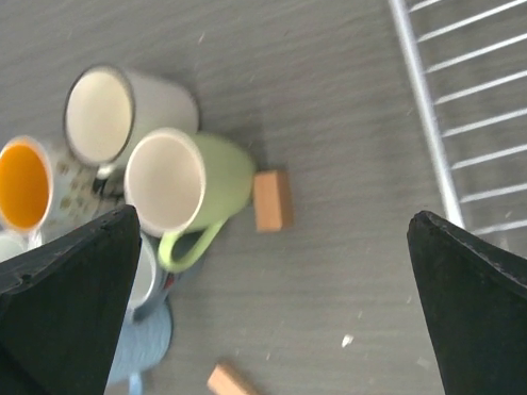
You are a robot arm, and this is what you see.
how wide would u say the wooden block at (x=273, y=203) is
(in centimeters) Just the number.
3.3
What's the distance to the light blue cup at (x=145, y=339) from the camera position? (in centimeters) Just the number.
45.2
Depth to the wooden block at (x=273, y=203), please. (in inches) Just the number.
15.9
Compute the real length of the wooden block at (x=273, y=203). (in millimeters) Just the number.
51
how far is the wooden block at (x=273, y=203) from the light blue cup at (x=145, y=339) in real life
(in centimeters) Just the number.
19.4
